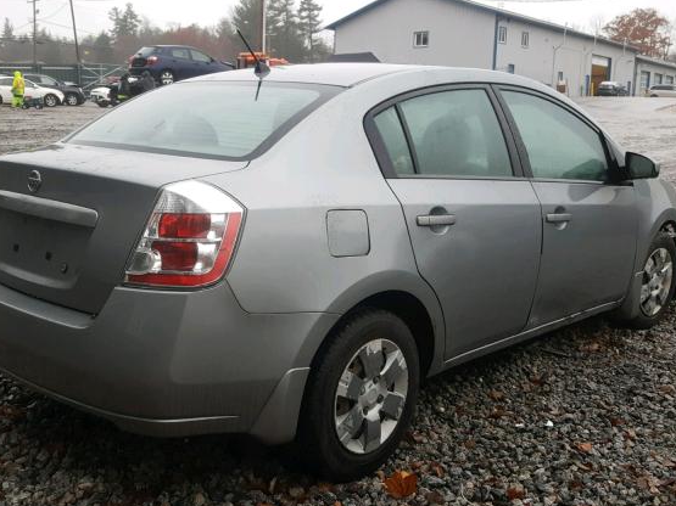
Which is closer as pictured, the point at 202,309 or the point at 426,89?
the point at 202,309

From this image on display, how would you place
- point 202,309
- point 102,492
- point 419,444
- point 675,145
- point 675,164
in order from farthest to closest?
point 675,145, point 675,164, point 419,444, point 102,492, point 202,309

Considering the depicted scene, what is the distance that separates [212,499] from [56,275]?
1006 mm

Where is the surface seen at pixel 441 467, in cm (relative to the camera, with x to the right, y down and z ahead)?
(43, 90, 318)

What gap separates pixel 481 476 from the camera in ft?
10.3

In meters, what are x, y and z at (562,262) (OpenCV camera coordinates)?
(1.14, 0.05, 3.90)

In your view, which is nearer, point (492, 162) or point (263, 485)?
point (263, 485)

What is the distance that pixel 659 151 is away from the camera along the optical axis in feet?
61.2

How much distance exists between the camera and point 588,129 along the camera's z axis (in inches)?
175

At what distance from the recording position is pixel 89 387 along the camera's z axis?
2479 mm

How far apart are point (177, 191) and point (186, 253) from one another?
8.3 inches

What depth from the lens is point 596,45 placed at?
66.2 m

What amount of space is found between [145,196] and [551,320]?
2.37 m

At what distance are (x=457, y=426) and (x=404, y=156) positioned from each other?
130cm

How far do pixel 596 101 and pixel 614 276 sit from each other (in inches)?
1806

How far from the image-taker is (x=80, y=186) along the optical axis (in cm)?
262

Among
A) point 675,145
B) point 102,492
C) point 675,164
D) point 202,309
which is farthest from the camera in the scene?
point 675,145

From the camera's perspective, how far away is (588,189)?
13.7ft

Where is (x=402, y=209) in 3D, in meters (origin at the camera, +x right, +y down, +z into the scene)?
(0.25, -0.17, 3.00)

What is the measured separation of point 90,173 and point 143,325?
2.02ft

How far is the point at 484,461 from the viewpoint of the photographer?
3.25 m

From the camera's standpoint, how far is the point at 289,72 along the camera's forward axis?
3593mm
